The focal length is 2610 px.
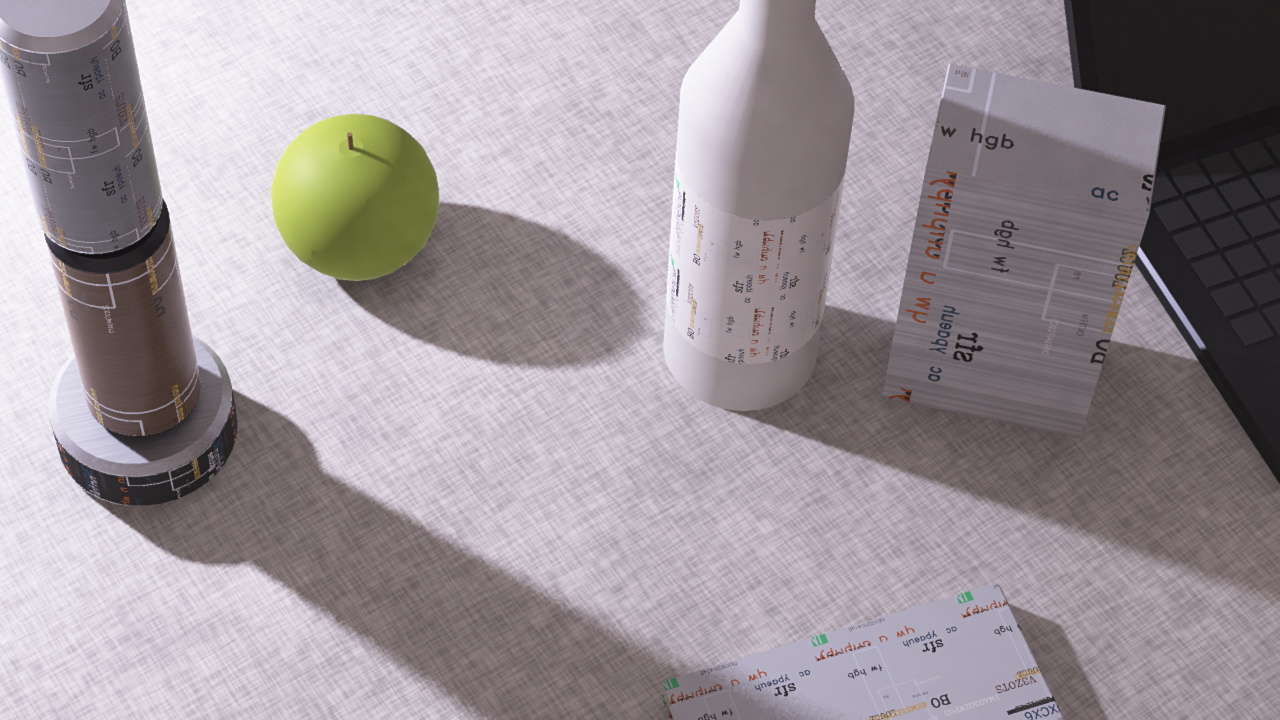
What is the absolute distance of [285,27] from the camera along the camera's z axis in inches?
55.05

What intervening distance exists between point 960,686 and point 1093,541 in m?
0.112

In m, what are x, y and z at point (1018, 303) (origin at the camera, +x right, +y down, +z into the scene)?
(0.172, -0.026, 1.189)

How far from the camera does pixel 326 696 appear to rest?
1.171 meters

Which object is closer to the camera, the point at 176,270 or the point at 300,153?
the point at 176,270

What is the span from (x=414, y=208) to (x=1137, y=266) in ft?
1.201

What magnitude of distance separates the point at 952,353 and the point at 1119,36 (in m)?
0.203

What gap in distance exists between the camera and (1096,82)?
4.330 ft

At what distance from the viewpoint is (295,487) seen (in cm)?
123.3

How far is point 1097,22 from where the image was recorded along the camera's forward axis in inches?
51.47

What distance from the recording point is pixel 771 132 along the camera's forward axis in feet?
3.625

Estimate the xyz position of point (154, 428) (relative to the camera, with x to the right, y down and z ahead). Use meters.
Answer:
(-0.222, 0.031, 1.197)

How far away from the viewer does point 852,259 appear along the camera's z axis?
1.321m

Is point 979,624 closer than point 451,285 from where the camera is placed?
Yes

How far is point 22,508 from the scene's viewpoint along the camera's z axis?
1.222 meters

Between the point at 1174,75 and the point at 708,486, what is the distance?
1.080 ft

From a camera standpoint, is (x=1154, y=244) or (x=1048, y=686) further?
(x=1154, y=244)

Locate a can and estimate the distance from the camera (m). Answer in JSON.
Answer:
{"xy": [130, 332], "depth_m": 1.134}
